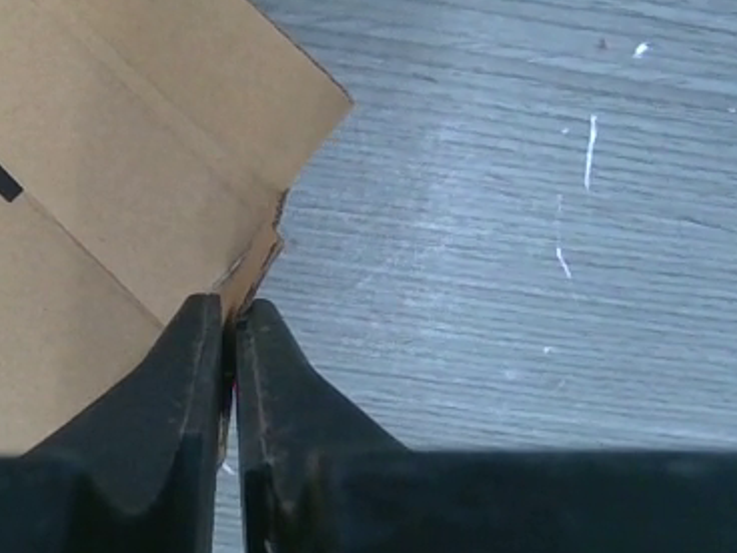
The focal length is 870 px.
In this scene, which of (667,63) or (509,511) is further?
(667,63)

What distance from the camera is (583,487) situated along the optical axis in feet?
0.116

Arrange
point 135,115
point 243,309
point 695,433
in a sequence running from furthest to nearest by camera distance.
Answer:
point 695,433 > point 135,115 > point 243,309

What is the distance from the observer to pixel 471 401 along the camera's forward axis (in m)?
0.221

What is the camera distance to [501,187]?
0.206 meters

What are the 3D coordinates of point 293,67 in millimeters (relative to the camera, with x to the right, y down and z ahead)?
(-15, -41, 166)

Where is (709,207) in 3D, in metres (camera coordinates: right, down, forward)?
(0.080, -0.017, 0.218)

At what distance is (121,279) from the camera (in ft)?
0.581

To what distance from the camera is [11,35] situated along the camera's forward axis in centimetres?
16.3

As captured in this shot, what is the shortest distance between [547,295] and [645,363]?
0.105 ft

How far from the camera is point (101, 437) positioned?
3.31 inches

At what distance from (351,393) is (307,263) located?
1.38 inches

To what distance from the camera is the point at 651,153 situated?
0.211 metres

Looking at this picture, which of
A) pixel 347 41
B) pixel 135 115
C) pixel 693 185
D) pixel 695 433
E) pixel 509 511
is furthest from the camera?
pixel 695 433

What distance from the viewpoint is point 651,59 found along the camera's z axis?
20.4 cm

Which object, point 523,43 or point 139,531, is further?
point 523,43

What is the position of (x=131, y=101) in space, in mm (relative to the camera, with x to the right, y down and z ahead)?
(-47, -35, 166)

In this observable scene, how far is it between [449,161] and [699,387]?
0.290ft

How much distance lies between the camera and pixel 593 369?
22.5 centimetres

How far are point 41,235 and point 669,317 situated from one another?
151mm

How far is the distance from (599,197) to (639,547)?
185 millimetres

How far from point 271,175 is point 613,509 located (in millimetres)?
141

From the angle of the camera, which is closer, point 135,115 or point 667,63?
point 135,115
